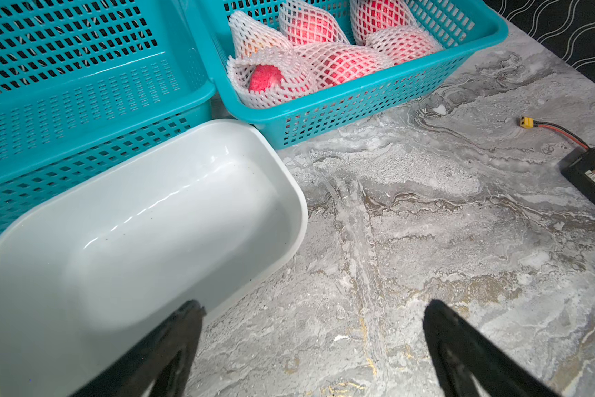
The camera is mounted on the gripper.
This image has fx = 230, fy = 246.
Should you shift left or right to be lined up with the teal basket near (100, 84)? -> left
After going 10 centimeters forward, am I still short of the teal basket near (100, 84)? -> yes
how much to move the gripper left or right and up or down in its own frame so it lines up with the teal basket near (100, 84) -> 31.5 centimeters left / 5.7 centimeters up
